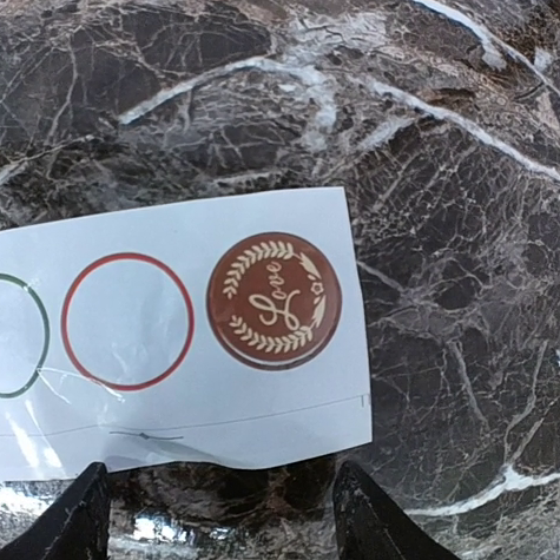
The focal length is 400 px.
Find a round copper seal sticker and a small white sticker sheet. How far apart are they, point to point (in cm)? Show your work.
Round copper seal sticker: at (272, 297), depth: about 9.7 cm
Small white sticker sheet: at (191, 330), depth: about 9.6 cm
Gap in the image plane: about 2.1 cm
Depth gap = 9.7 - 9.6 = 0.1 cm
Straight-line distance = sqrt(gap in the image plane^2 + depth gap^2) = sqrt(2.1^2 + 0.1^2) = 2.1 cm
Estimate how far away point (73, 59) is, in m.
0.094
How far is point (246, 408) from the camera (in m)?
0.097
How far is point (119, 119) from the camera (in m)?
0.095
